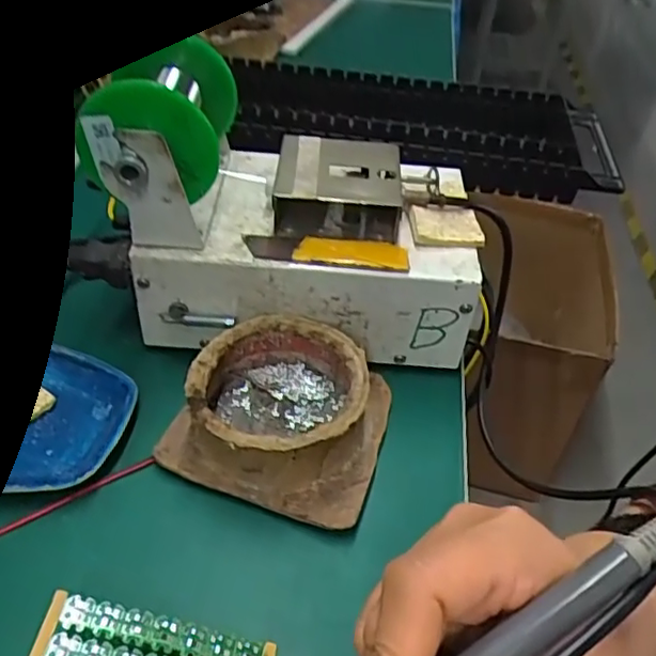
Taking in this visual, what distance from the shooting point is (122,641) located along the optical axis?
24.0 cm

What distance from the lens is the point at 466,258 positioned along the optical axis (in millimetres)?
341

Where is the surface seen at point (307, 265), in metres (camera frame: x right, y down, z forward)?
(-0.010, -0.031, 0.326)

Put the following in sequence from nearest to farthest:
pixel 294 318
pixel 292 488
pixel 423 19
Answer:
pixel 292 488
pixel 294 318
pixel 423 19

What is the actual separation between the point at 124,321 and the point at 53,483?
4.10 inches

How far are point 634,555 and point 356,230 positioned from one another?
20.6cm

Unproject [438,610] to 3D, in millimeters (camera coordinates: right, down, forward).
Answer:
(32, 82, 190)

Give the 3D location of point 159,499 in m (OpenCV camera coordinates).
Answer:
(-0.079, 0.081, 0.307)

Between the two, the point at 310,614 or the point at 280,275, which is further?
the point at 280,275

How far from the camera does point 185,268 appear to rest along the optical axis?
327mm

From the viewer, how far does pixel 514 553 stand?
0.205m

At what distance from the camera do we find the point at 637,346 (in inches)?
68.65

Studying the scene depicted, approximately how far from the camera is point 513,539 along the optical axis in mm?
208

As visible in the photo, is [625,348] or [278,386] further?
[625,348]

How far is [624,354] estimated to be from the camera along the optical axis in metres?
1.741

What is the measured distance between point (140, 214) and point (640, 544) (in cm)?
25.1

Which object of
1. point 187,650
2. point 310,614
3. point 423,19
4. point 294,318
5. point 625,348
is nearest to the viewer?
point 187,650

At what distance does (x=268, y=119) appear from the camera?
53.4 cm

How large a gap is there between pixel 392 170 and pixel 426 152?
0.171 meters

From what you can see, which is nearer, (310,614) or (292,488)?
(310,614)

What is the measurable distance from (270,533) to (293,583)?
0.084 feet

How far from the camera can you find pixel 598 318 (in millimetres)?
1428

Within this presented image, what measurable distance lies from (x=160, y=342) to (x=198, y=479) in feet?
0.299
